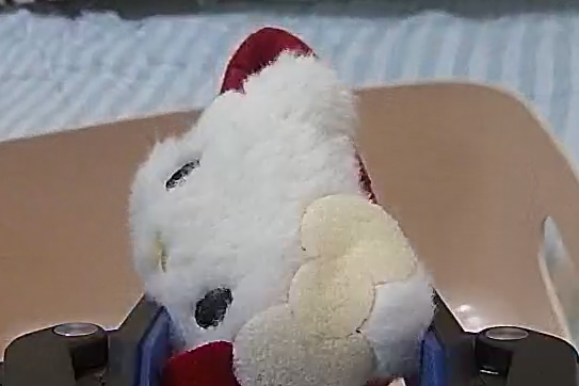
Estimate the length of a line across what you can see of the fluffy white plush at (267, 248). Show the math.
True size ≈ 3.6 cm
Opposite edges: (152, 297), (374, 204)
Apparent size = √((374 - 152)² + (297 - 204)²) = 241 px
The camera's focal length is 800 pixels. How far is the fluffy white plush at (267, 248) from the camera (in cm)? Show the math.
Distance = focal length × true size / apparent size = 800 × 3.6 / 241 = 12.0 cm
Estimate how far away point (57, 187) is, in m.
0.360
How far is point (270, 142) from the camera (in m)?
0.119
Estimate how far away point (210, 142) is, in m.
0.124
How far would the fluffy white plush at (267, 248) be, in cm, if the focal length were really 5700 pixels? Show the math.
Distance = focal length × true size / apparent size = 5700 × 3.6 / 241 = 85.1 cm
